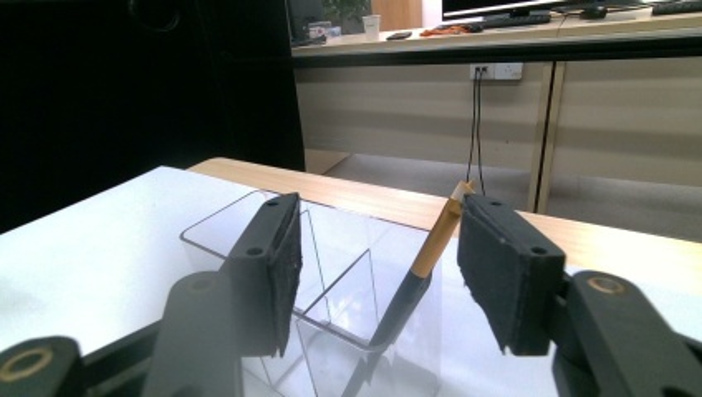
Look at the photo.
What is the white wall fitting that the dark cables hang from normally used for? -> supplying electrical power
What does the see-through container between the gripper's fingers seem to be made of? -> It seems to be made of clear plastic, such as acrylic.
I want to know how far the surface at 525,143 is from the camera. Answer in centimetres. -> 130.4
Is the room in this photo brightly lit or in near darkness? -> The room is brightly lit, although the area at the upper left is very dark.
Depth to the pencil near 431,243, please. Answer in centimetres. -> 14.2
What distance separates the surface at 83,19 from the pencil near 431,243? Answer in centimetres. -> 149.7
